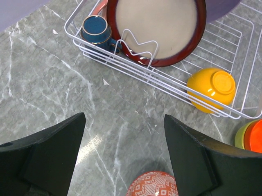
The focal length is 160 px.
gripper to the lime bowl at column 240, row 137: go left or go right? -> right
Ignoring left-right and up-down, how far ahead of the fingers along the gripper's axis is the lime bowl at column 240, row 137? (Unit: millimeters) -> about 77 millimeters
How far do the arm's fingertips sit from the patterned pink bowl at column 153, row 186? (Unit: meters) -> about 0.209 meters
